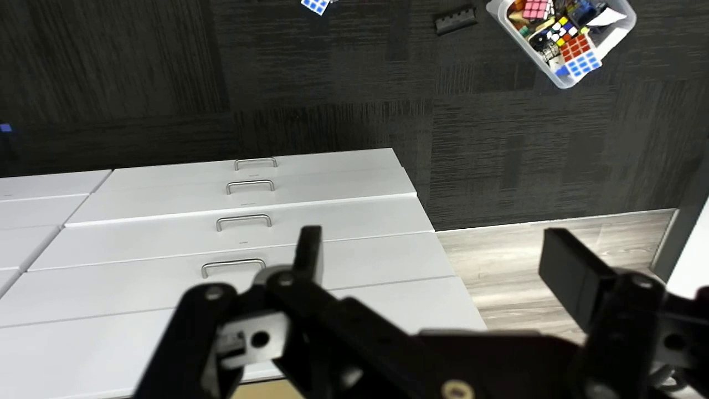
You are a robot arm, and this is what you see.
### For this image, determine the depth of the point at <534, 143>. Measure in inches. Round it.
About 55 inches

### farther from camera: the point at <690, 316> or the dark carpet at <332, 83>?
The dark carpet at <332, 83>

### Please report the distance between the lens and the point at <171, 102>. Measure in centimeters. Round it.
About 117 centimeters

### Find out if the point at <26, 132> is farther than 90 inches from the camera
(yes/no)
No

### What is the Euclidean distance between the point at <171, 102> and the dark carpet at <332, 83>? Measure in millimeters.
About 466 millimeters

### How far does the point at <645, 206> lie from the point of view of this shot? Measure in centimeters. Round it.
About 161 centimeters

